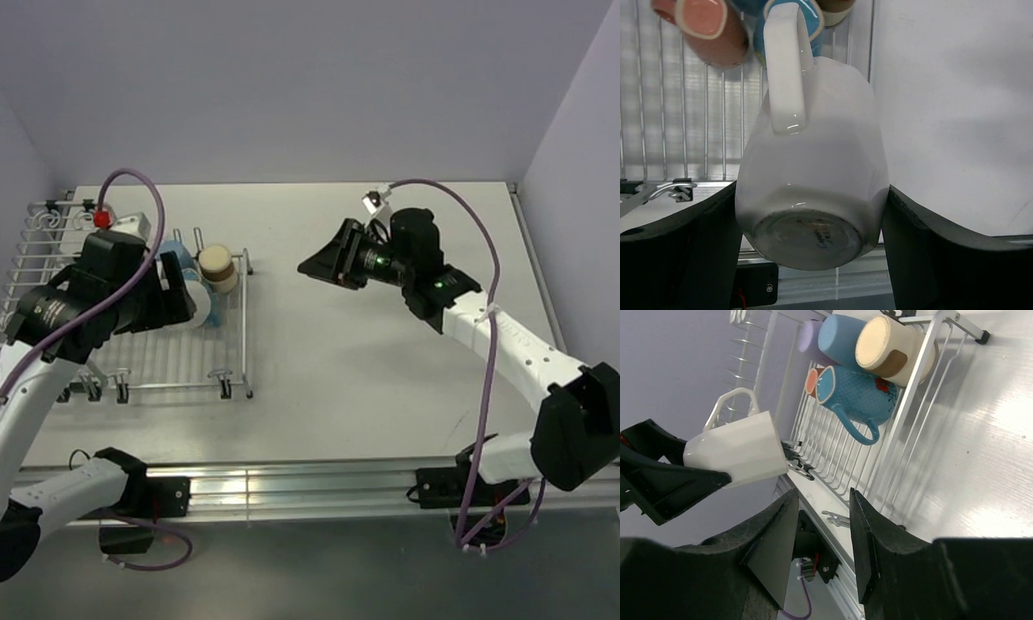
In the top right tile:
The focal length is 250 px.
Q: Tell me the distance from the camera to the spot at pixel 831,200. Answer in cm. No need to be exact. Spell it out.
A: Nine centimetres.
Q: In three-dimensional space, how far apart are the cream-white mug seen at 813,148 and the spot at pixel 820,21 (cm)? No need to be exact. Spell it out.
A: Eighteen centimetres.
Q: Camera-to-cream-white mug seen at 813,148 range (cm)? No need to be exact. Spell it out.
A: Ten centimetres.
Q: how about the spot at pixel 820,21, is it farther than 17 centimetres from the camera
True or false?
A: True.
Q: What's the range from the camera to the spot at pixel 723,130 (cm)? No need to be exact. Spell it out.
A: Thirty-seven centimetres.
